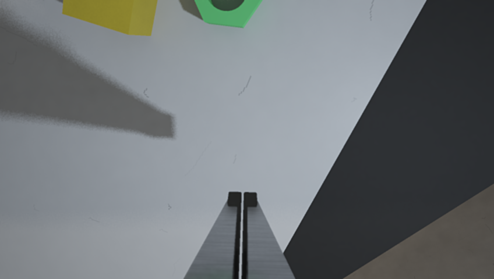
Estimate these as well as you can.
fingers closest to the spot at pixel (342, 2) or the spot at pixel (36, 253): The spot at pixel (342, 2)
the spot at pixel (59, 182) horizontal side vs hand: Left
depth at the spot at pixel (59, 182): 7 inches
